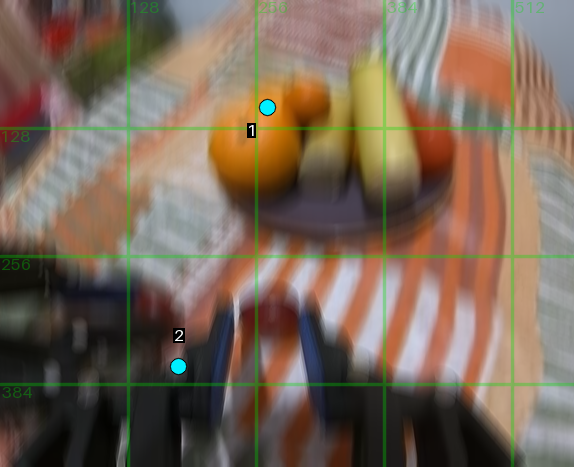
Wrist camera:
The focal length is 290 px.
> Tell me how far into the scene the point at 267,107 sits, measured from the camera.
0.186 m
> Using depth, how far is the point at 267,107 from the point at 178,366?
0.169 m
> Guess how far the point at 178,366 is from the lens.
0.072 m
